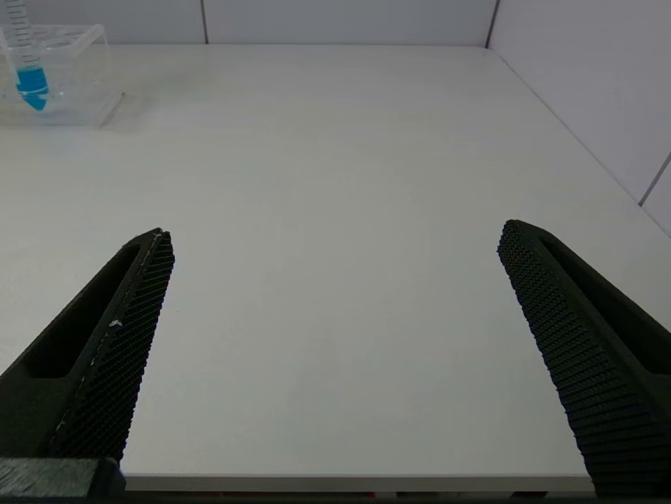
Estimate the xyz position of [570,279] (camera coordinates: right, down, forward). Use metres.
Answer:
(0.049, 0.006, 0.098)

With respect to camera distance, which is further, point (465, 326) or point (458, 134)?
point (458, 134)

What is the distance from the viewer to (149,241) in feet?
0.353

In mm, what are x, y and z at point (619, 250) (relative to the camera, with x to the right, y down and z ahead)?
(214, -1, 359)

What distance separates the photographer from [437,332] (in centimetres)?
29.3

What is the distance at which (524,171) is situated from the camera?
1.457 feet

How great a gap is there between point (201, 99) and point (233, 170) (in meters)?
0.172

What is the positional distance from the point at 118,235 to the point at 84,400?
31.1 centimetres

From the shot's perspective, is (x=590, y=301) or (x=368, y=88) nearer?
(x=590, y=301)

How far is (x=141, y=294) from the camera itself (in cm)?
9.6

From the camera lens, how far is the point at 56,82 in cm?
45.8

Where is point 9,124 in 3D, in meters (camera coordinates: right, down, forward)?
(-0.361, -0.141, 0.477)

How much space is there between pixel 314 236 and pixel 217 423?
0.541 feet

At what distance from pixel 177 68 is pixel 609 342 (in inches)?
25.88

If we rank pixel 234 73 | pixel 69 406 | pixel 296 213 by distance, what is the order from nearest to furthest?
pixel 69 406 < pixel 296 213 < pixel 234 73

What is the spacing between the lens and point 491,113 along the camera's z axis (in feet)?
1.769

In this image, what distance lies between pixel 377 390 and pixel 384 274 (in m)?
0.095

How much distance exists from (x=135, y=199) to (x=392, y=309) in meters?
0.240

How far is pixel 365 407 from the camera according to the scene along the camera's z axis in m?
0.252

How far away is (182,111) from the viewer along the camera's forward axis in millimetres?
518

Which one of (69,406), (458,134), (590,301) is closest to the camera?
(69,406)

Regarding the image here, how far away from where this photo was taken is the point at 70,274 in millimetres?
314

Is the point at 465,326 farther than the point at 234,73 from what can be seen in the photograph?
No
